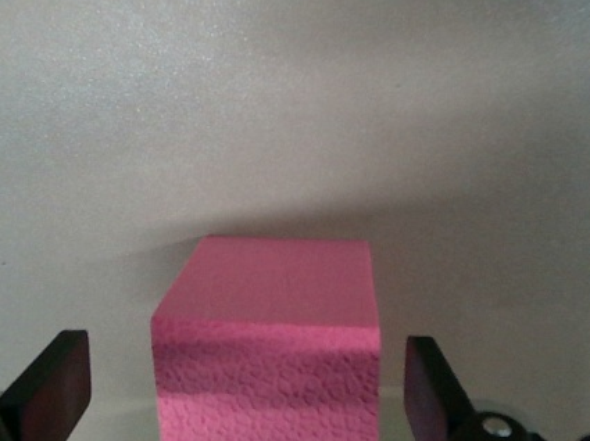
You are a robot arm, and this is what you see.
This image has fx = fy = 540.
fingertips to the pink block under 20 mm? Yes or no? No.
